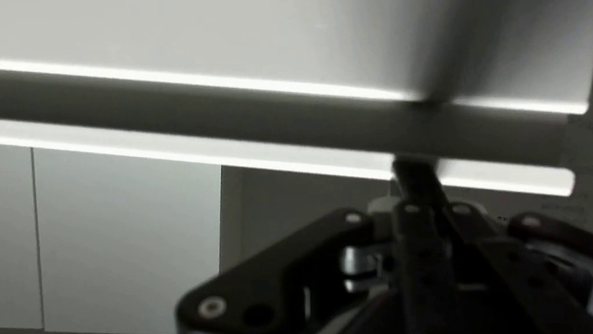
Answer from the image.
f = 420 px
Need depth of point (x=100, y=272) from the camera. Close to 88.7 cm.
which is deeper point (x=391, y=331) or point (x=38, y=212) Point (x=38, y=212) is more distant.
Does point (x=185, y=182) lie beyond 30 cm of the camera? yes
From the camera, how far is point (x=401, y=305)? About 8.6 cm from the camera.
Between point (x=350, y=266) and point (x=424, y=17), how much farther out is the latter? Around 3.6 cm, I think.
